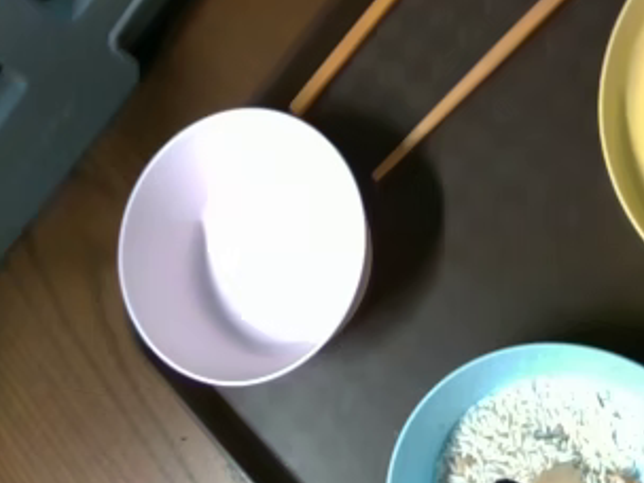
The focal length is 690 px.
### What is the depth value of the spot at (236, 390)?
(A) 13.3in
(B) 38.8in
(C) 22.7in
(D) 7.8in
A

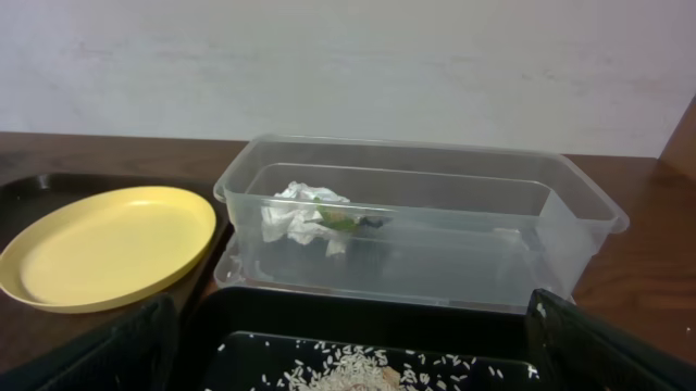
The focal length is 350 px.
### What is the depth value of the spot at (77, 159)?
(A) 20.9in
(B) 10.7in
A

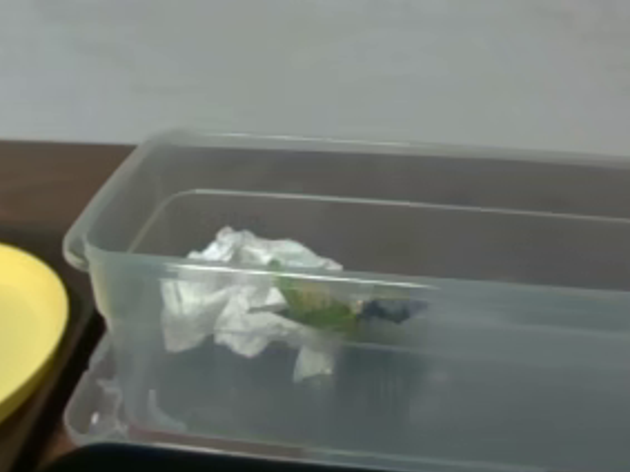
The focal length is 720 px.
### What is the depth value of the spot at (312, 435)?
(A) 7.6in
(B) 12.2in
B

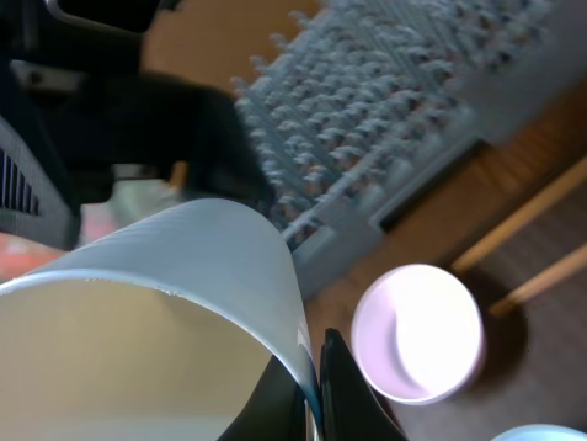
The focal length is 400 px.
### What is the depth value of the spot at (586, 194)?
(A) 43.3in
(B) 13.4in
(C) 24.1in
B

